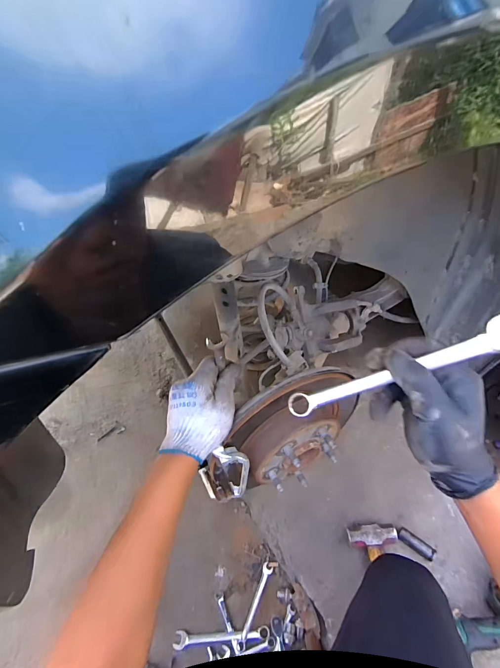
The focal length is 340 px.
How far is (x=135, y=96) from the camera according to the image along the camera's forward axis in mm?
608

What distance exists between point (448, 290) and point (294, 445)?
428mm

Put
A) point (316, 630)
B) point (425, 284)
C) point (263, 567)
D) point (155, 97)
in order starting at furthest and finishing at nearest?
1. point (263, 567)
2. point (316, 630)
3. point (425, 284)
4. point (155, 97)

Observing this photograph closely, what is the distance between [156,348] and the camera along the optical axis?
1.50 m

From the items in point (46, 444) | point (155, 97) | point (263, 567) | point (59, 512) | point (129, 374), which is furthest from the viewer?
point (129, 374)

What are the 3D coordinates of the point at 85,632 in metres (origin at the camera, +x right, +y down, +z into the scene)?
(-0.162, 0.293, 0.339)

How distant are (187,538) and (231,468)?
475 mm

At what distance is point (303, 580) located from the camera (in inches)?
33.85

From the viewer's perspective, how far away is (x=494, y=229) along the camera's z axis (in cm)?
54.1

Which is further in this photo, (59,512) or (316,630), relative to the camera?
(59,512)

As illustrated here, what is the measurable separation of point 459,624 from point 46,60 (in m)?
1.31

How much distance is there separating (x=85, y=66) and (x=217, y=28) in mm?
235

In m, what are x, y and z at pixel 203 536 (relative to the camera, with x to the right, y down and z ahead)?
(-0.129, 0.564, 0.960)

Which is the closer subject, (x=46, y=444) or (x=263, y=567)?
(x=46, y=444)

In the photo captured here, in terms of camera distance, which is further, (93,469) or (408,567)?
(93,469)

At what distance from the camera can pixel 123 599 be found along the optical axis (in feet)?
1.21

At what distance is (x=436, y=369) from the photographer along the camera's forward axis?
0.32 meters

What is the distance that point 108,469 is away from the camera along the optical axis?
1145mm

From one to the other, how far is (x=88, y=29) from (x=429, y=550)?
1269 millimetres

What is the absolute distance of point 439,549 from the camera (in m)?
0.88

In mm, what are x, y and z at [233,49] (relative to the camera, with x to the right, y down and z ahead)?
(-30, -513, 623)

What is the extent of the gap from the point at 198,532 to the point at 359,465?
50.5 cm

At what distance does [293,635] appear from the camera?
808 millimetres
